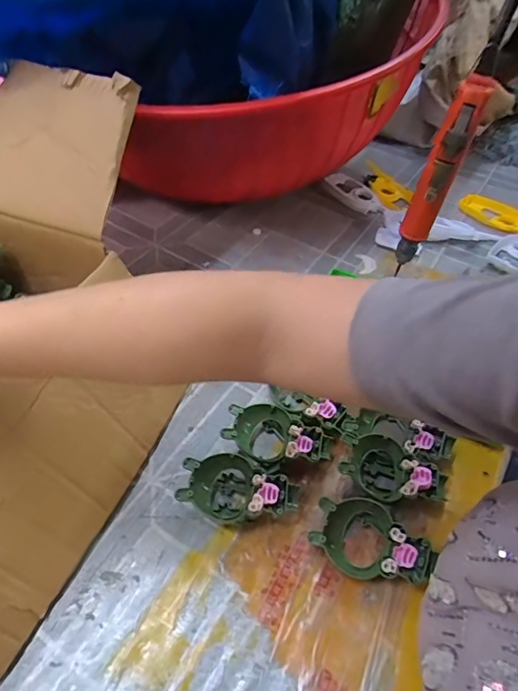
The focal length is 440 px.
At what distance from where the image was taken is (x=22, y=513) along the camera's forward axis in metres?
0.323

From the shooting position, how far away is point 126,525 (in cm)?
38.2

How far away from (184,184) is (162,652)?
1.714 ft

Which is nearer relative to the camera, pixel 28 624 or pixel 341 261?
pixel 28 624

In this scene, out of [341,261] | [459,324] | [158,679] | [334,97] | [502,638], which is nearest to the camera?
[459,324]

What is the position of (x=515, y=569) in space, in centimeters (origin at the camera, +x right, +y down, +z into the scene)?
(12.5, 10.9, 21.2)

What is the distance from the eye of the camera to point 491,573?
222 mm

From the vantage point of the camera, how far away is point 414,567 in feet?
1.154

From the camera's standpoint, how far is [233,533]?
38.2 centimetres

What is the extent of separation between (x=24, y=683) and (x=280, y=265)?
0.518 meters

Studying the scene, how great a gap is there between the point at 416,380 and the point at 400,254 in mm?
363

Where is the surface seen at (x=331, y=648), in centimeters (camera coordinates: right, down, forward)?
(5.5, 22.9, 33.1)

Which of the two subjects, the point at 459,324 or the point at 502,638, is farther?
the point at 502,638

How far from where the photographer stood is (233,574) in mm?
361

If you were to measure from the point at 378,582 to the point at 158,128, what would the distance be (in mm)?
504

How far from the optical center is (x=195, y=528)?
383mm

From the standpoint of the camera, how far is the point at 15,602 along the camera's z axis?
1.031 feet

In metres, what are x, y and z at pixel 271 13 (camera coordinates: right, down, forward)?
(0.013, -0.329, 0.433)

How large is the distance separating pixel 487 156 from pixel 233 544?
2.901 ft

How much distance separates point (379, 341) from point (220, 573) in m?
0.260

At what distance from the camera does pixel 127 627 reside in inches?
13.10

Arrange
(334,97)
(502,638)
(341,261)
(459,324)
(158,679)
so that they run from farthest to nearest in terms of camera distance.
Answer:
(341,261)
(334,97)
(158,679)
(502,638)
(459,324)

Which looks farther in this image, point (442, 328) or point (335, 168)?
point (335, 168)
